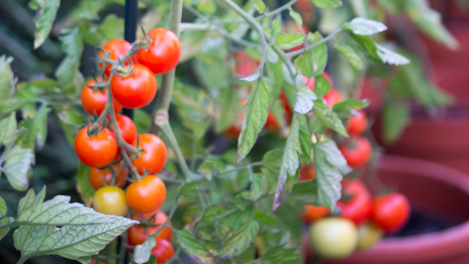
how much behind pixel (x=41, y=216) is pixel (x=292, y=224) about 178 mm
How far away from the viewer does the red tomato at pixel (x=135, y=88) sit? about 355 mm
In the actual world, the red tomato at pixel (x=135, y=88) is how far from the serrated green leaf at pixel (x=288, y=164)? about 108 mm
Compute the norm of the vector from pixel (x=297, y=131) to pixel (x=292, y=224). about 178 mm
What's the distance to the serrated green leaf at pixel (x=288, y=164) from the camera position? about 361 mm
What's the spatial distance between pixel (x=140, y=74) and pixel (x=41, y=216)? about 106 mm
